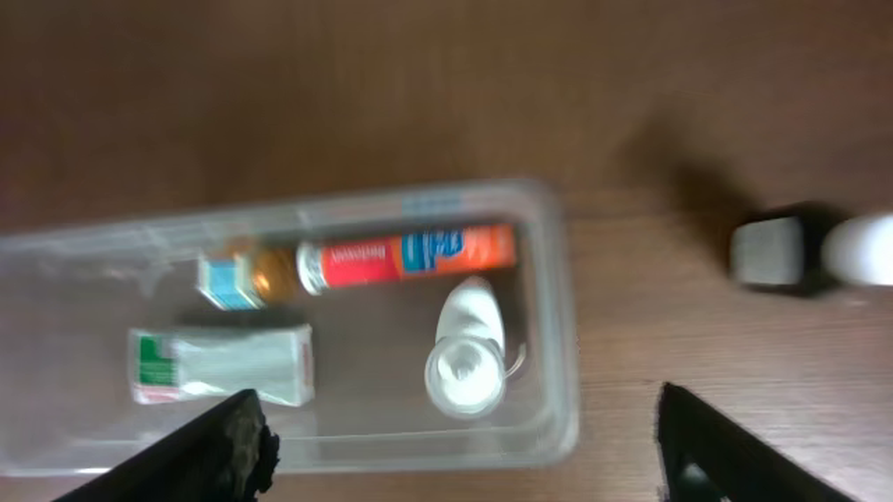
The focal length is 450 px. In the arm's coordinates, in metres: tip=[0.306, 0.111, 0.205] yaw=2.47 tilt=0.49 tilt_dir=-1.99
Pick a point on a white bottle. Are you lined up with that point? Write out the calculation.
White bottle: pixel (466, 360)
Spot straight below the gripper: (474, 342)
Gap right in the picture ~ -0.003 m
Gap up in the picture ~ -0.007 m
Picture right, in the arm's axes = (cos(yaw), sin(yaw)) = (cos(2.47), sin(2.47)) = (-0.783, 0.622)
Picture up, in the arm's axes = (-sin(yaw), cos(yaw)) = (-0.622, -0.783)
Move = gap right * picture right + gap up * picture up = -0.003 * (-0.783, 0.622) + (-0.007) * (-0.622, -0.783) = (0.007, 0.004) m
Target = tip + move = (0.306, 0.111) + (0.007, 0.004) = (0.313, 0.115) m
Length of the move = sqrt(0.007**2 + 0.004**2) = 0.008 m
Lined up (within 0.02 m)? 0.008 < 0.02, so yes
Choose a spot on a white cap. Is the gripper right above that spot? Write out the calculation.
White cap: pixel (857, 250)
Spot straight below the gripper: (474, 342)
Gap right in the picture ~ 0.158 m
Gap up in the picture ~ 0.040 m
Picture right, in the arm's axes = (cos(yaw), sin(yaw)) = (cos(2.47), sin(2.47)) = (-0.783, 0.622)
Picture up, in the arm's axes = (-sin(yaw), cos(yaw)) = (-0.622, -0.783)
Move = gap right * picture right + gap up * picture up = 0.158 * (-0.783, 0.622) + 0.040 * (-0.622, -0.783) = (-0.149, 0.067) m
Target = tip + move = (0.306, 0.111) + (-0.149, 0.067) = (0.157, 0.178) m
Length of the move = sqrt((-0.149)**2 + 0.067**2) = 0.163 m
Lined up (within 0.02 m)? 0.163 >= 0.02, so no
